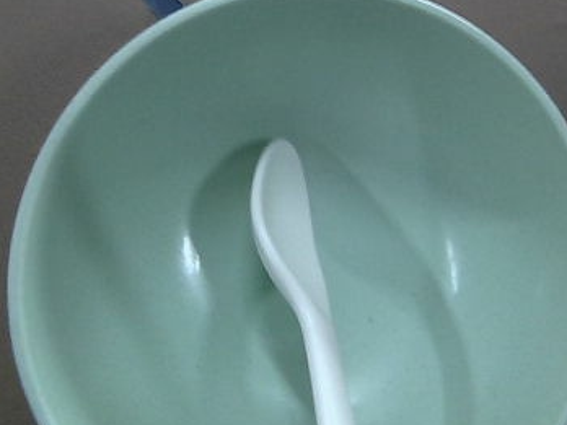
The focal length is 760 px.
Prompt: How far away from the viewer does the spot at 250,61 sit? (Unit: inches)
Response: 7.5

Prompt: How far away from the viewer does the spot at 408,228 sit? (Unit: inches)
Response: 8.5

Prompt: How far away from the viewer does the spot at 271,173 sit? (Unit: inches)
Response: 8.3

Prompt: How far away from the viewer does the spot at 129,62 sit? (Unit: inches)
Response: 6.6

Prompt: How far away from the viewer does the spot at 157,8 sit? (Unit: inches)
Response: 8.7

